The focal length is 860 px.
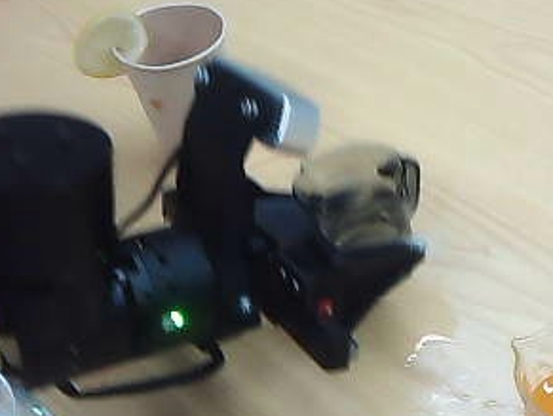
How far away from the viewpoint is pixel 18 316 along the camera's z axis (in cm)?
34.0

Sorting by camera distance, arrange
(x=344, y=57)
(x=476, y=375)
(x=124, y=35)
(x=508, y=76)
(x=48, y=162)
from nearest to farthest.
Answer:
(x=48, y=162) < (x=476, y=375) < (x=124, y=35) < (x=508, y=76) < (x=344, y=57)

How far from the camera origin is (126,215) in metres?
0.579

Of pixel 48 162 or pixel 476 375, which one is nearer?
pixel 48 162

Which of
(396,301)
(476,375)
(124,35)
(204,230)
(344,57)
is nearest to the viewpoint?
(204,230)

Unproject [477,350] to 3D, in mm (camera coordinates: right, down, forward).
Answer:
(107, 76, 452)

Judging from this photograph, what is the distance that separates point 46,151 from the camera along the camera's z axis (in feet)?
1.074

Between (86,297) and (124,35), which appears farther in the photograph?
(124,35)

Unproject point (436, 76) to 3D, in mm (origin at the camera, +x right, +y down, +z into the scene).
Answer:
(118, -97, 635)

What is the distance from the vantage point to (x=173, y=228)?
1.297 feet

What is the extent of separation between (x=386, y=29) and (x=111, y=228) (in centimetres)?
40.1

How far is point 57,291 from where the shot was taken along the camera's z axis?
1.116 feet

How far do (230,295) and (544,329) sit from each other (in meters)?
0.181

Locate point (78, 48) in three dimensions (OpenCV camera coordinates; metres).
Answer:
(-0.121, -0.098, 0.543)

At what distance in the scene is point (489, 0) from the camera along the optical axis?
0.697 meters

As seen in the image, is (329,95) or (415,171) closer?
(415,171)

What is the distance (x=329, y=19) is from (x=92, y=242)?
0.429 m

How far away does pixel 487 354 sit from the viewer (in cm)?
45.0

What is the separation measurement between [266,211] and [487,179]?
0.649ft

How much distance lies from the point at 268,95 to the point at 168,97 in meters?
0.205

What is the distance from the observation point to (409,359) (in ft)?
1.495

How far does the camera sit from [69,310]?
1.137 feet

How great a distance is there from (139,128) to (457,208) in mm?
249
